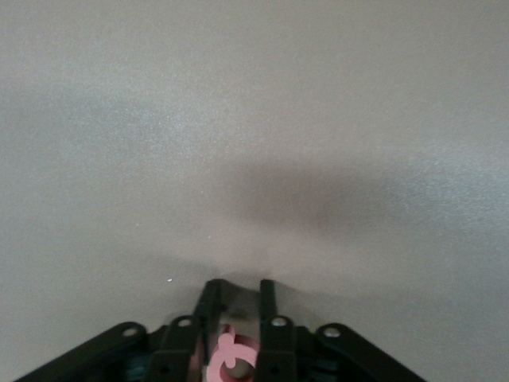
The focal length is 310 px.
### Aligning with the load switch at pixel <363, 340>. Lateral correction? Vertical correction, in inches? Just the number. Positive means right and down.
No load switch visible.

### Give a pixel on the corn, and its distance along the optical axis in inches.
Corn not found.

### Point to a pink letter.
<232, 356>

